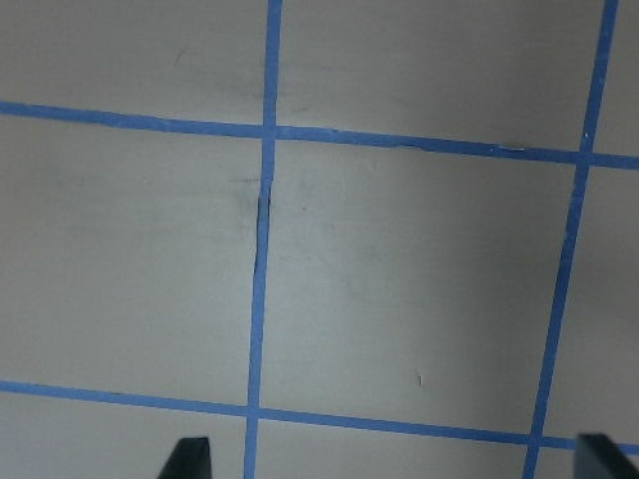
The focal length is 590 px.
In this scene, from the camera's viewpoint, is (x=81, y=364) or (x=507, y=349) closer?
(x=507, y=349)

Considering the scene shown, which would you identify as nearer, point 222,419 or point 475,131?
point 475,131

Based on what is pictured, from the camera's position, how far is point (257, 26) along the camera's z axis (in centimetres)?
44.0

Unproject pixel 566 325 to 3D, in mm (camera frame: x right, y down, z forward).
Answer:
(199, 69, 472)

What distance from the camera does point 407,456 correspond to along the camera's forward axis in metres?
0.510

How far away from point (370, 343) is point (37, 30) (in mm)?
354

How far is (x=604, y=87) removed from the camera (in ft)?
1.407

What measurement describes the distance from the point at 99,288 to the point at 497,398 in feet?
1.124

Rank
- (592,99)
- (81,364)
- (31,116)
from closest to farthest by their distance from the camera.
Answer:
(592,99) < (31,116) < (81,364)

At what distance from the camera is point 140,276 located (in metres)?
0.493

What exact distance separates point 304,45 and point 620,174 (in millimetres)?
258

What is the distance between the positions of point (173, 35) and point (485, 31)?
0.758 feet

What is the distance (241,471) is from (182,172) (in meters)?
0.265

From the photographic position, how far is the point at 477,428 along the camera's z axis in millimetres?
499

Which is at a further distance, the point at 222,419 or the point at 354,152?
the point at 222,419

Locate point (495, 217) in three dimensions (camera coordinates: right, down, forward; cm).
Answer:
(13.7, -1.7, 45.7)

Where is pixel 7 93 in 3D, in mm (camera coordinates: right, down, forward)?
(-242, -114, 468)

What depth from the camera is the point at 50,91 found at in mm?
465

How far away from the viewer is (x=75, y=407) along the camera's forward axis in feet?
1.724

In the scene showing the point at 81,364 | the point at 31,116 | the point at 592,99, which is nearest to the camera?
the point at 592,99

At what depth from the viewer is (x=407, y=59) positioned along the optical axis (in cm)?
43.7

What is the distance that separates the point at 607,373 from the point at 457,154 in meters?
0.220

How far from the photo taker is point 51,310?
50.7cm
